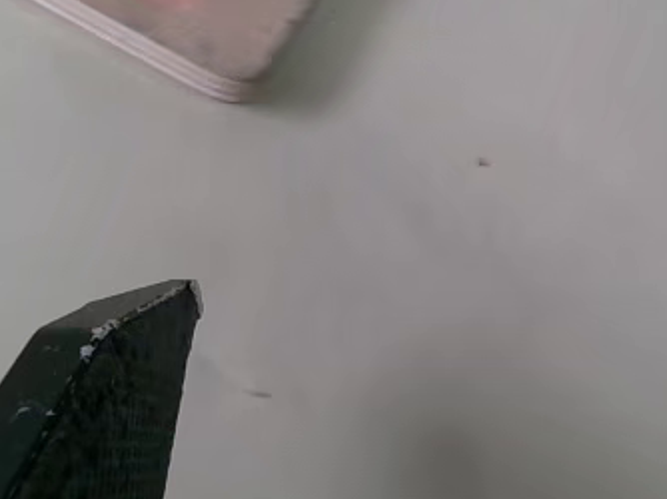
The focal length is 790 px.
Input: distance from point column 350, row 158 to point column 526, row 180? In cm, please. Just the number.
Output: 3.6
Input: Kindly provide the distance between point column 234, row 348 and point column 610, row 290. In cm, please. Just the number.
Output: 7.2
Input: In the actual world, point column 108, row 206 is how far from point column 226, row 252? In cm, please. Just the number.
Output: 2.0
Input: How far from the camera would you say point column 350, row 158 is? In cm, please. Just the number.
Output: 14.2
